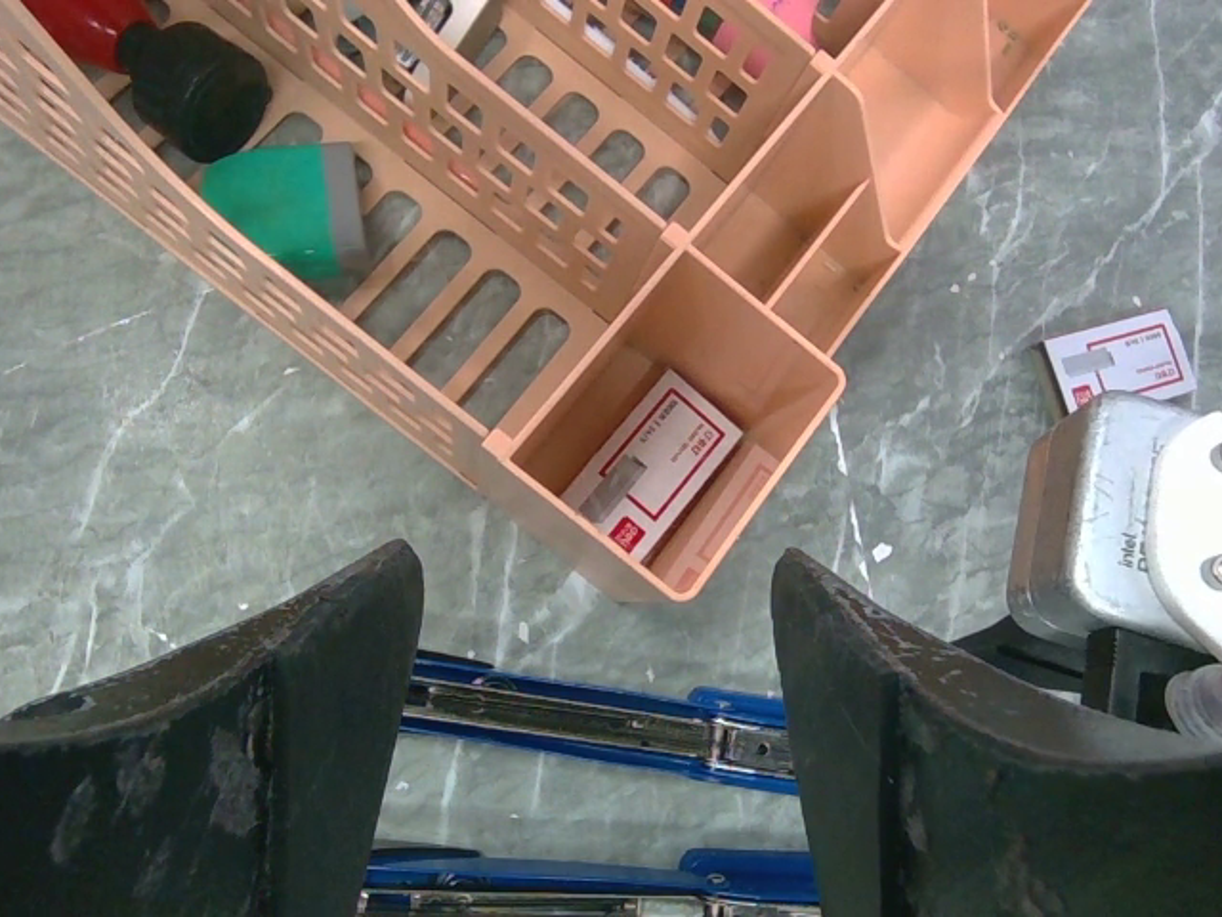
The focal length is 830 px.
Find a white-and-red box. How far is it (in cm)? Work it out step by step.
Position in the image: (652, 465)
Edges: (613, 431), (694, 498)
Apparent size = √((694 − 613)² + (498 − 431)²) = 105 px
True size ≈ 3.8 cm
Depth = focal length × true size / apparent size = 830 × 3.8 / 105 = 30.0 cm
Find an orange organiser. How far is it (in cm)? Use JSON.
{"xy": [755, 363], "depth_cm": 26.8}
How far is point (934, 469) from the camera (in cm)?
34.0
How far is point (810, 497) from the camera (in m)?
0.33
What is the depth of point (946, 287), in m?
0.36
